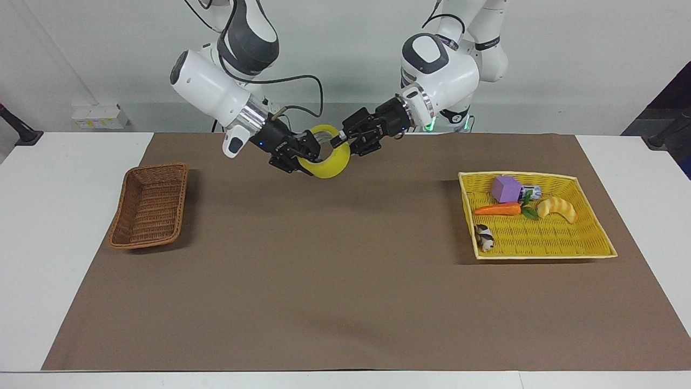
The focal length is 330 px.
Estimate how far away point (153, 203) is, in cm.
103.7
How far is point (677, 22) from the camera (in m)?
1.57
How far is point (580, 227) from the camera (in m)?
1.00
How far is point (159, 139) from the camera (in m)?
1.22
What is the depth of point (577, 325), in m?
0.85
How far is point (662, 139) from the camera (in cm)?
121.8
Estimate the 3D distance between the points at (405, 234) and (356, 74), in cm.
108.9
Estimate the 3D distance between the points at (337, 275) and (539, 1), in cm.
151.6
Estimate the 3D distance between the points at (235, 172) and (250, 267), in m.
0.36
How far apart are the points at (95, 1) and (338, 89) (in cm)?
114.6
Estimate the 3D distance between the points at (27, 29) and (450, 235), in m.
2.05
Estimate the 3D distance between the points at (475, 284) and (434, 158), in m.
0.47
